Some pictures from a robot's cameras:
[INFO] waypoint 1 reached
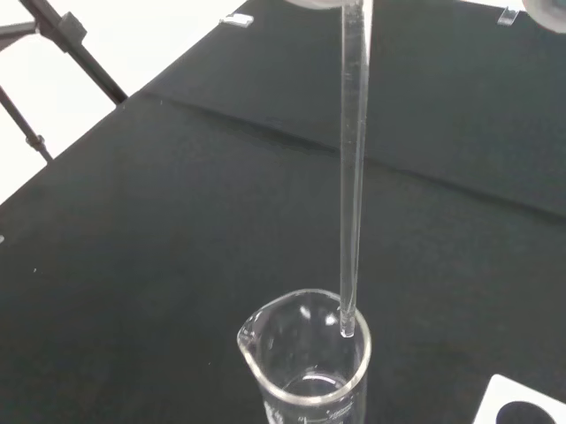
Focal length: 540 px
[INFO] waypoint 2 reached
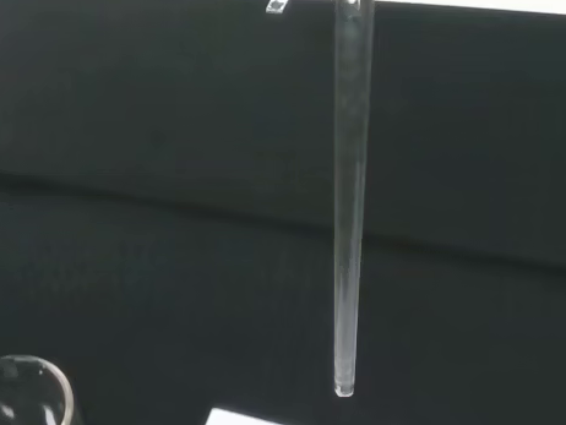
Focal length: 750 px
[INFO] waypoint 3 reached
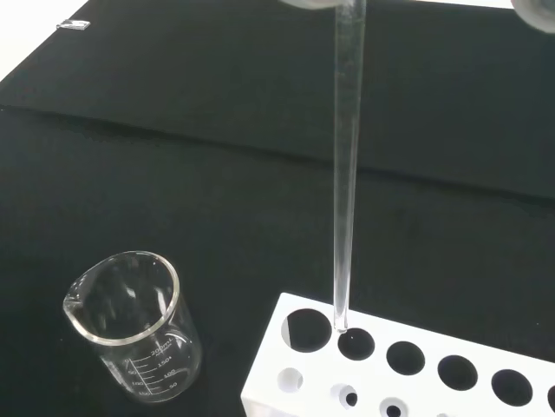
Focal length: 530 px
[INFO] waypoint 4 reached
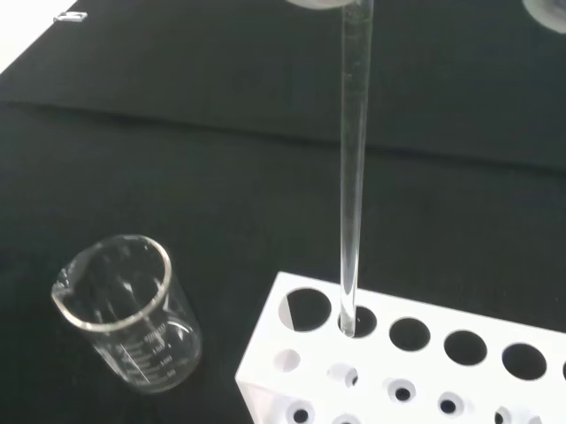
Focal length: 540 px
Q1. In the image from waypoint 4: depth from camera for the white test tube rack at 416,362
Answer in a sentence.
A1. By my estimate, the white test tube rack at 416,362 is 28.5 centimeters from the camera.

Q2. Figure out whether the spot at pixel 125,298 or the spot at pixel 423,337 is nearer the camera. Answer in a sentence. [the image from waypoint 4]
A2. Between the spot at pixel 423,337 and the spot at pixel 125,298, the lens is nearest to the spot at pixel 423,337.

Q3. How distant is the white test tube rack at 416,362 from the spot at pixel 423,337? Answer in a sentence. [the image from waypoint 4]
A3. The distance from the spot at pixel 423,337 to the white test tube rack at 416,362 is 2.2 centimeters.

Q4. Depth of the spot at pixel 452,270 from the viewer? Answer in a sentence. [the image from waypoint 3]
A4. The spot at pixel 452,270 appears at a camera distance of 44.8 centimeters.

